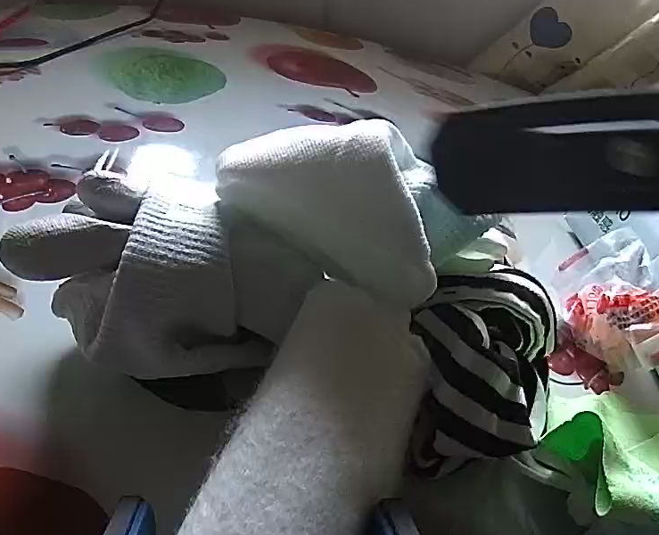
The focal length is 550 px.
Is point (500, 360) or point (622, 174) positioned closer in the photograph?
point (622, 174)

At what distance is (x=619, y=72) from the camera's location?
52.7cm

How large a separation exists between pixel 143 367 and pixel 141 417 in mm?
19

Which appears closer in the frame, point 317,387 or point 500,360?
point 317,387

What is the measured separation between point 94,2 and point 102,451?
51.4 cm

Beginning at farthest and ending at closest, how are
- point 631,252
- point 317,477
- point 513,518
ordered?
point 631,252
point 513,518
point 317,477

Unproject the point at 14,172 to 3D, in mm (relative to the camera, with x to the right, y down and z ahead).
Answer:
(-131, -46, 204)

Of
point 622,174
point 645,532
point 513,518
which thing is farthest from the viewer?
point 513,518

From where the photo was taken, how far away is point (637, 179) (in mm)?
71

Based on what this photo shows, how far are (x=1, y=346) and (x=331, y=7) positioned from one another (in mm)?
521

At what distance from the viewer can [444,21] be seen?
0.556 m

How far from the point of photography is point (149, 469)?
0.125m

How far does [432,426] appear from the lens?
12.8 cm

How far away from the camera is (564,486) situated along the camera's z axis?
0.137m

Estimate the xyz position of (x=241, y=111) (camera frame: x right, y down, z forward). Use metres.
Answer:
(-0.047, -0.090, 0.300)

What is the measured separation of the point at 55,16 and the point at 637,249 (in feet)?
1.505

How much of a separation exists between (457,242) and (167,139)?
0.558ft

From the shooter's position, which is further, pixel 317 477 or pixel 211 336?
pixel 211 336

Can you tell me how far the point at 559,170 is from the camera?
0.081m

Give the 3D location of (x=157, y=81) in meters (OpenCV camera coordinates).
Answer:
(-0.100, -0.117, 0.310)

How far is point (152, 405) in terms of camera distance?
0.461 ft

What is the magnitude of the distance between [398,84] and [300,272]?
33.4 centimetres

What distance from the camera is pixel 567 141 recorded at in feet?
0.251
